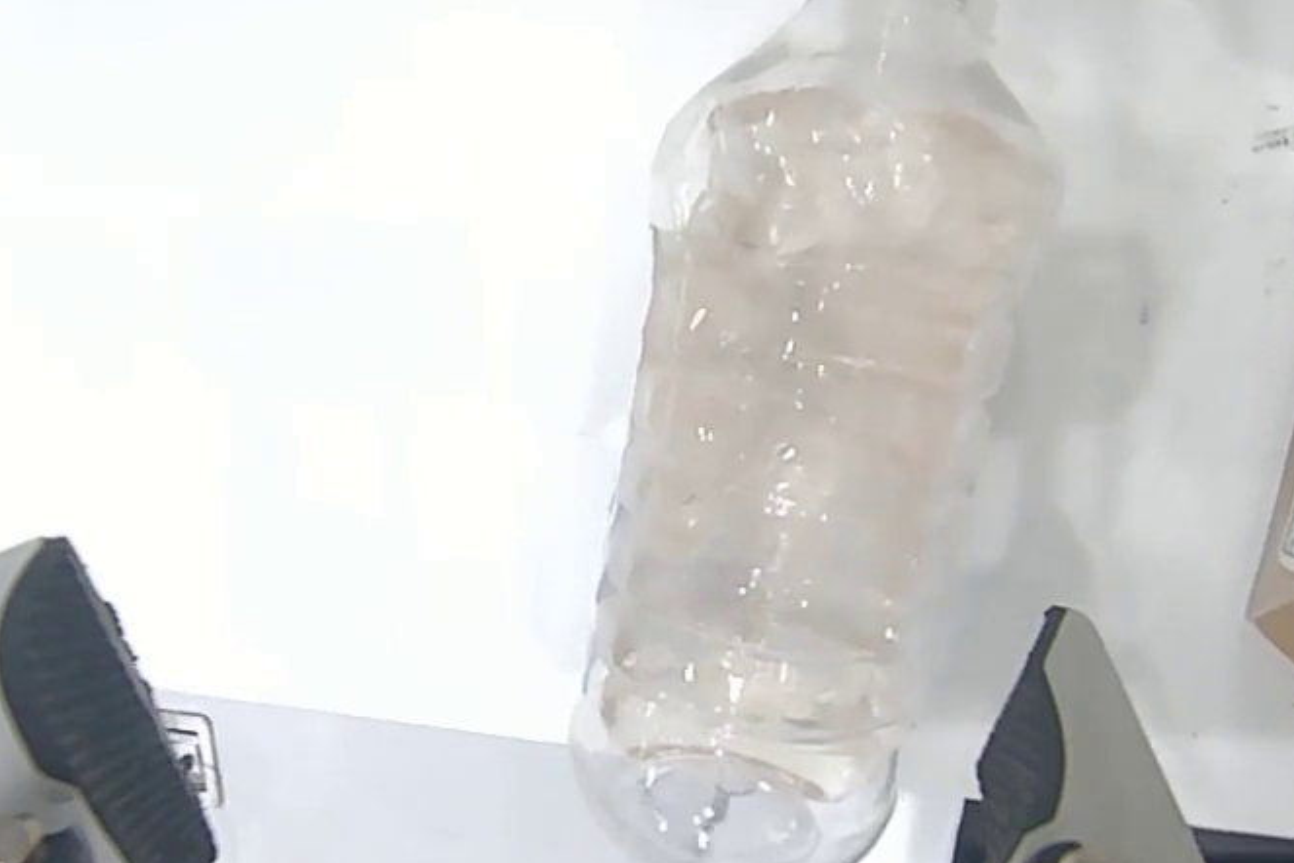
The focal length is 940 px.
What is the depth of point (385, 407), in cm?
22.7
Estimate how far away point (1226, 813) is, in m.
0.213
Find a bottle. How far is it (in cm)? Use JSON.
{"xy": [851, 213], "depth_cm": 14.0}
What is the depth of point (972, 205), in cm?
14.0
